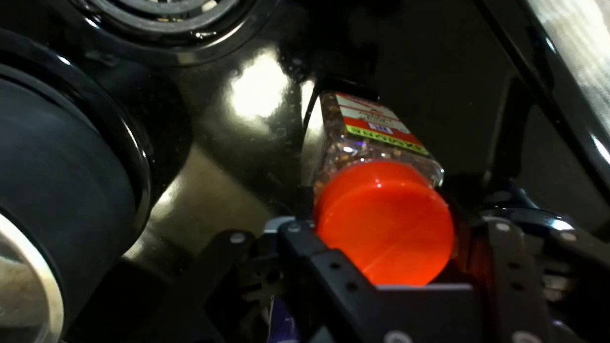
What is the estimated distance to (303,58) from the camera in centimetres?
27.8

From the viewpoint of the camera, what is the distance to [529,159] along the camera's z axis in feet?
1.036

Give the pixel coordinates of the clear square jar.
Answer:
[380,125]

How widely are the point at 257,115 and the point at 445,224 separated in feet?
0.639

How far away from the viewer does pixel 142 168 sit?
0.300 metres

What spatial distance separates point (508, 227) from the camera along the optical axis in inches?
4.88

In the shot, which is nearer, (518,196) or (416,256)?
(416,256)

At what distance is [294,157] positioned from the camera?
31.4 cm

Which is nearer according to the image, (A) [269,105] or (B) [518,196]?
(A) [269,105]

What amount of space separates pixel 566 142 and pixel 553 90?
0.052m

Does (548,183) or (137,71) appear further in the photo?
(548,183)

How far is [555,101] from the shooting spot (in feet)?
0.955

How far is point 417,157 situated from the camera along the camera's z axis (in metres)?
0.161

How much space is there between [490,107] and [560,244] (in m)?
0.211

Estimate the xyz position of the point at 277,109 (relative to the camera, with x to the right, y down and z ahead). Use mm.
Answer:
(-23, -51, 296)

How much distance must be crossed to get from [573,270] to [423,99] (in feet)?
0.674

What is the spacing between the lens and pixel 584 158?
313mm

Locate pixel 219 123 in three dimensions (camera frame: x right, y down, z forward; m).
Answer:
(-0.071, -0.040, 0.300)
